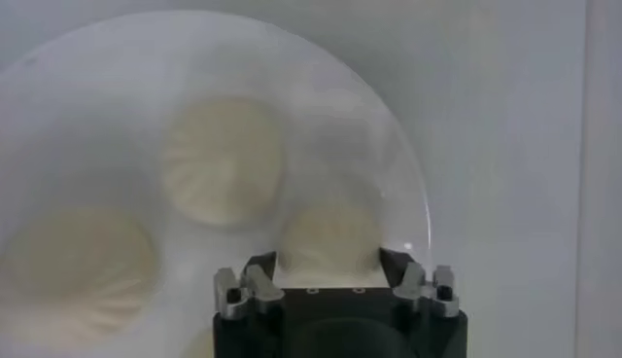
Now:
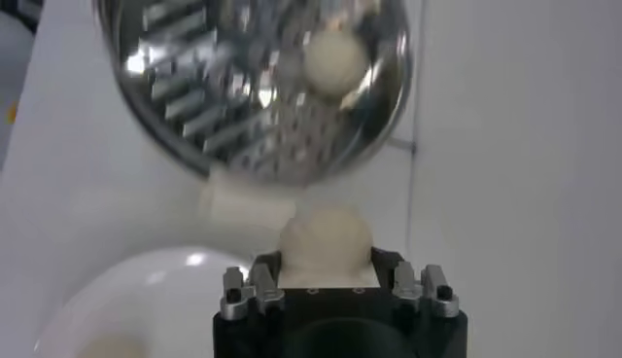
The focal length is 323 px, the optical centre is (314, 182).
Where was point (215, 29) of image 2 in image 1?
out of view
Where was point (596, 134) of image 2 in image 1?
out of view
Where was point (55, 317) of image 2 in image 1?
out of view
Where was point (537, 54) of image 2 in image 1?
out of view
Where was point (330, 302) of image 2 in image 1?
on the gripper
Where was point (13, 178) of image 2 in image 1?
out of view
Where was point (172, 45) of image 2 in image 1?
out of view
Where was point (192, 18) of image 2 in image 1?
out of view
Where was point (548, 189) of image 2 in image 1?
out of view
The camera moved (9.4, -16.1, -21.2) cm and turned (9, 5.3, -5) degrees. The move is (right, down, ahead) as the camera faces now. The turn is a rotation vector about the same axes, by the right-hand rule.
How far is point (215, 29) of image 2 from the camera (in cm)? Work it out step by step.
Match in image 1: out of view, so can't triangulate
Estimated depth ~ 33.3 cm
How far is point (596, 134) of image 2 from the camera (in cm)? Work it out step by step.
Match in image 1: out of view, so can't triangulate
Estimated depth ~ 35.9 cm
